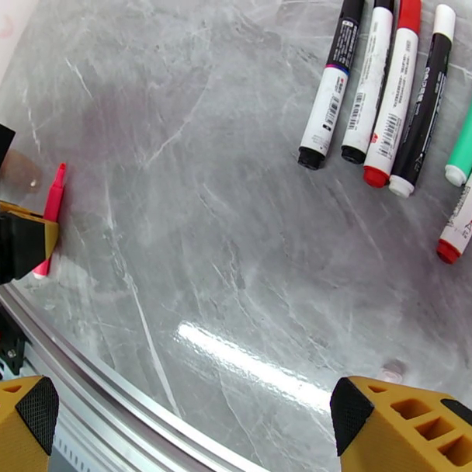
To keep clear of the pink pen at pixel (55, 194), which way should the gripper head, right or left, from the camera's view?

right

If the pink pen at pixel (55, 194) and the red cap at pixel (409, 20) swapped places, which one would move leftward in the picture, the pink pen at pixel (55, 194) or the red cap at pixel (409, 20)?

the red cap

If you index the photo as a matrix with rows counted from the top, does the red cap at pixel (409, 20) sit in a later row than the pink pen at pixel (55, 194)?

no

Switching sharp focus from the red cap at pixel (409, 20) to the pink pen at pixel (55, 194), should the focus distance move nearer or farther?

farther

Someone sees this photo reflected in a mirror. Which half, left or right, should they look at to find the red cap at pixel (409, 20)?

left

